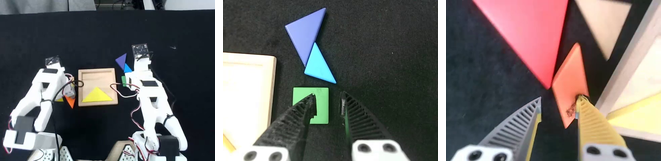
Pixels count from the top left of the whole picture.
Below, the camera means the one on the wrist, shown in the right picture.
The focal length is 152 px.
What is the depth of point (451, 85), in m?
0.122
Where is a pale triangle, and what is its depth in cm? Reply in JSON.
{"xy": [604, 24], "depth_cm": 9.6}
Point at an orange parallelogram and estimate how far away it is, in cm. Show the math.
Position in the image: (568, 84)
Endpoints: (552, 89), (586, 82)
Size in the image = √((586 - 552)² + (89 - 82)²) = 35 px
True size ≈ 2.7 cm
Distance = focal length × true size / size in the image = 152 × 2.7 / 35 = 11.7 cm
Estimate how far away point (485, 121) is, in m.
0.140
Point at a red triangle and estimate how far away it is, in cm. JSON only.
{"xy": [527, 33], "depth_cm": 9.8}
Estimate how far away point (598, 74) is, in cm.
11.4
